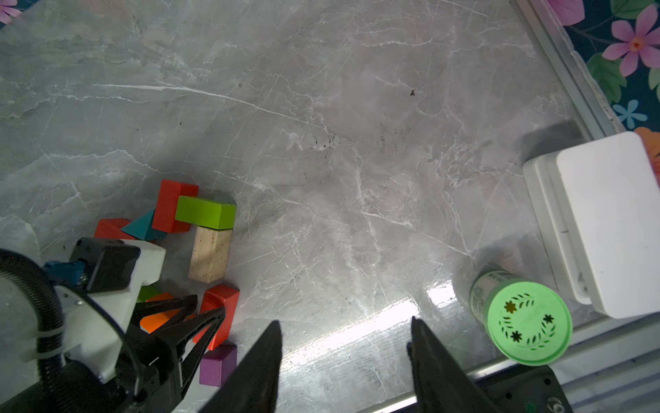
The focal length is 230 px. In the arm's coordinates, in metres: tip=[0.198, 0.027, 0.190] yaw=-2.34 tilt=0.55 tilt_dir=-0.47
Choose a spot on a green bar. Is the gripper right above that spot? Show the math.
Green bar: pixel (205, 212)
Going straight down, the gripper lands at: (365, 258)
Offset right in the picture ≈ -0.193 m
Offset up in the picture ≈ 0.051 m
Picture right, in the arm's axes = (cos(yaw), sin(yaw)) = (cos(-2.34), sin(-2.34)) = (-0.696, -0.718)
Picture up, in the arm's axes = (-sin(yaw), cos(yaw)) = (0.718, -0.696)
Move = offset right × picture right + offset up × picture up = -0.193 × (-0.696, -0.718) + 0.051 × (0.718, -0.696) = (0.171, 0.103) m
New position = tip + move = (0.198, 0.027) + (0.171, 0.103) = (0.369, 0.130) m
Distance to move = √(0.171² + 0.103²) = 0.200 m
Lined up (within 0.02 m)? 0.200 ≥ 0.02, so no
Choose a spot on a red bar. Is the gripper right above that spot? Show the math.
Red bar: pixel (228, 313)
Going straight down, the gripper lands at: (365, 258)
Offset right in the picture ≈ -0.171 m
Offset up in the picture ≈ -0.067 m
Picture right, in the arm's axes = (cos(yaw), sin(yaw)) = (cos(-2.34), sin(-2.34)) = (-0.696, -0.718)
Picture up, in the arm's axes = (-sin(yaw), cos(yaw)) = (0.718, -0.696)
Move = offset right × picture right + offset up × picture up = -0.171 × (-0.696, -0.718) + (-0.067) × (0.718, -0.696) = (0.071, 0.169) m
New position = tip + move = (0.198, 0.027) + (0.071, 0.169) = (0.269, 0.196) m
Distance to move = √(0.071² + 0.169²) = 0.183 m
Lined up (within 0.02 m)? 0.183 ≥ 0.02, so no
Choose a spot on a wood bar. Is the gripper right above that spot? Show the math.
Wood bar: pixel (211, 254)
Going straight down, the gripper lands at: (365, 258)
Offset right in the picture ≈ -0.184 m
Offset up in the picture ≈ 0.004 m
Picture right, in the arm's axes = (cos(yaw), sin(yaw)) = (cos(-2.34), sin(-2.34)) = (-0.696, -0.718)
Picture up, in the arm's axes = (-sin(yaw), cos(yaw)) = (0.718, -0.696)
Move = offset right × picture right + offset up × picture up = -0.184 × (-0.696, -0.718) + 0.004 × (0.718, -0.696) = (0.131, 0.129) m
New position = tip + move = (0.198, 0.027) + (0.131, 0.129) = (0.329, 0.156) m
Distance to move = √(0.131² + 0.129²) = 0.184 m
Lined up (within 0.02 m)? 0.184 ≥ 0.02, so no
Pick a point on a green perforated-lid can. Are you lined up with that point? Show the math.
Green perforated-lid can: pixel (525, 321)
Going straight down, the gripper lands at: (365, 258)
Offset right in the picture ≈ 0.143 m
Offset up in the picture ≈ -0.040 m
Picture right, in the arm's axes = (cos(yaw), sin(yaw)) = (cos(-2.34), sin(-2.34)) = (-0.696, -0.718)
Picture up, in the arm's axes = (-sin(yaw), cos(yaw)) = (0.718, -0.696)
Move = offset right × picture right + offset up × picture up = 0.143 × (-0.696, -0.718) + (-0.040) × (0.718, -0.696) = (-0.128, -0.075) m
New position = tip + move = (0.198, 0.027) + (-0.128, -0.075) = (0.070, -0.048) m
Distance to move = √((-0.128)² + (-0.075)²) = 0.148 m
Lined up (within 0.02 m)? 0.148 ≥ 0.02, so no
